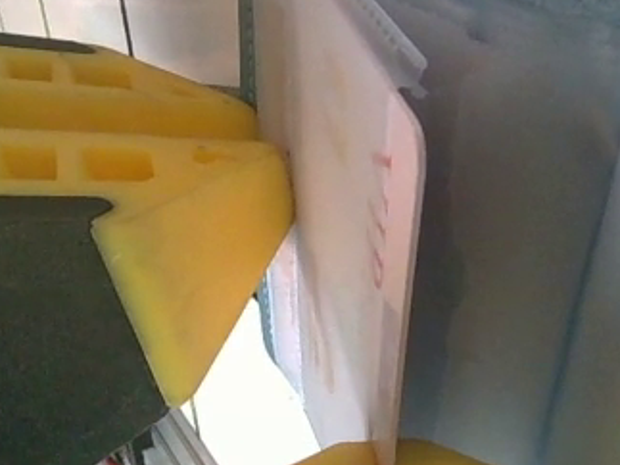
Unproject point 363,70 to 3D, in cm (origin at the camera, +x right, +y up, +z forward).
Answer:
(0.6, 1.8, 8.5)

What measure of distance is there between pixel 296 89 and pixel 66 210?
37mm

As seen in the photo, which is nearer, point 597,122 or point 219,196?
point 597,122

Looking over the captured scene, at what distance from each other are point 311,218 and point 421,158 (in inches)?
1.83

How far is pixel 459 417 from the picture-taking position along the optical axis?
10.6 cm

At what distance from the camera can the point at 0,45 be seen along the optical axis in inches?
5.37

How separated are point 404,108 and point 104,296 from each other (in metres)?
0.049

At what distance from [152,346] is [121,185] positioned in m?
0.023

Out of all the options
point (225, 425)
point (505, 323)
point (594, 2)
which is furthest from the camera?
point (225, 425)

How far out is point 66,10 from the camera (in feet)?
0.835

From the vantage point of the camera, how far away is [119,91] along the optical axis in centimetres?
12.8

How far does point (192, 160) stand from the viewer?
0.370 ft

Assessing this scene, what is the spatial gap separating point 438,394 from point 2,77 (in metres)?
0.086

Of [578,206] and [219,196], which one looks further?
[219,196]

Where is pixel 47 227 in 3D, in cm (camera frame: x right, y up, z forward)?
(-3.1, 0.1, 9.3)

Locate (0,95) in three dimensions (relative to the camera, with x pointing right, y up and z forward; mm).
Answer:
(-49, 22, 122)

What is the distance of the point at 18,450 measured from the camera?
10.9 cm

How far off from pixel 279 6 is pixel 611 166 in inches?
2.41

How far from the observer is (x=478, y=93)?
8.4 centimetres

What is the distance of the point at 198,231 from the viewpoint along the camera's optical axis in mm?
108

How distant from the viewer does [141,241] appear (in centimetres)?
9.9

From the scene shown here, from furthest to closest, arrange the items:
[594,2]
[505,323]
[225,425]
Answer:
[225,425]
[505,323]
[594,2]

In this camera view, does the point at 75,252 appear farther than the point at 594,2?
Yes
